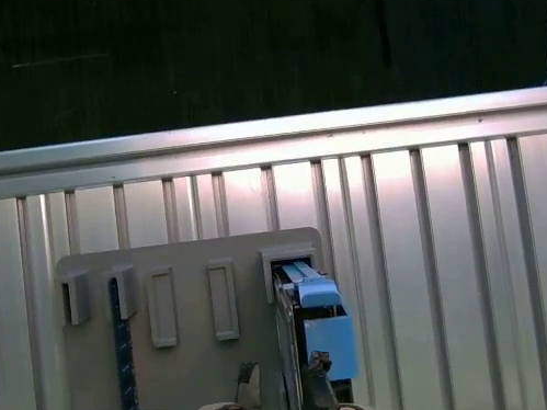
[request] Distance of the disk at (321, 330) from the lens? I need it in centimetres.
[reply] 18.8 centimetres
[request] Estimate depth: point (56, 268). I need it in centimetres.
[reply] 32.9 centimetres
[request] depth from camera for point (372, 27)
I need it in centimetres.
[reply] 115.4 centimetres
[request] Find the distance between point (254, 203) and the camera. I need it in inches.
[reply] 13.6 inches
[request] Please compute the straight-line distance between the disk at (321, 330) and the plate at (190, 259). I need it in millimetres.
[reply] 168 millimetres
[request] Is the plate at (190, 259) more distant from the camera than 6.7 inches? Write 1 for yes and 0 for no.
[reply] 1
